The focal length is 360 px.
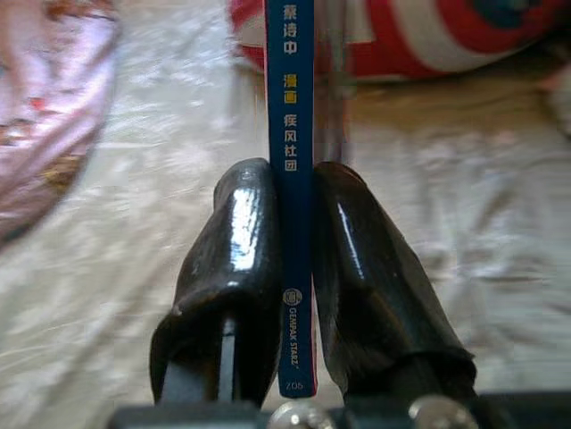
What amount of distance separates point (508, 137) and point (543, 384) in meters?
0.411

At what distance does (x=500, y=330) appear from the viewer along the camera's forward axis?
1.274ft

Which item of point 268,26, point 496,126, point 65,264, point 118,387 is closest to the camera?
point 268,26

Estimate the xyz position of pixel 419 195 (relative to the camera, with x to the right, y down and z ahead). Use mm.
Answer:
(203, -24, 527)

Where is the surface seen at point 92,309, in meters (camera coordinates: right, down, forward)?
(-0.228, 0.117, 0.426)

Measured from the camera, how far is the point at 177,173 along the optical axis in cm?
57.3

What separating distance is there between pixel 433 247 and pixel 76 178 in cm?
54.8

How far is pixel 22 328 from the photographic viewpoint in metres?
0.415

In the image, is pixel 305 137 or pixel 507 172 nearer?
pixel 305 137

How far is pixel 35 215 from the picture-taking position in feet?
1.688

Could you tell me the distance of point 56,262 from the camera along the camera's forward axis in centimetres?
47.2

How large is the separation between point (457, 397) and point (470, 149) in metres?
0.610

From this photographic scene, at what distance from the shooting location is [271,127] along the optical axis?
0.078 meters

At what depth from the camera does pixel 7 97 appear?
693 mm

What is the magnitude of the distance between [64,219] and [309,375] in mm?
524

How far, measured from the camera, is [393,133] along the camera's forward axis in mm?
620

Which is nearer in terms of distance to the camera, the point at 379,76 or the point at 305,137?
the point at 305,137

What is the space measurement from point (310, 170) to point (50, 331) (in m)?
0.454

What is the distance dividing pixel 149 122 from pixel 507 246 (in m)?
0.612

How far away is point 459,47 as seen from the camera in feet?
2.012

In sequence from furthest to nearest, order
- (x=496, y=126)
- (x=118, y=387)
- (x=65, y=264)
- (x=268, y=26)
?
(x=496, y=126), (x=65, y=264), (x=118, y=387), (x=268, y=26)

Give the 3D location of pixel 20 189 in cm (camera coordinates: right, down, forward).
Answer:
(-37.4, -3.2, 50.8)

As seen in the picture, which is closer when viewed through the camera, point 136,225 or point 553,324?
point 553,324
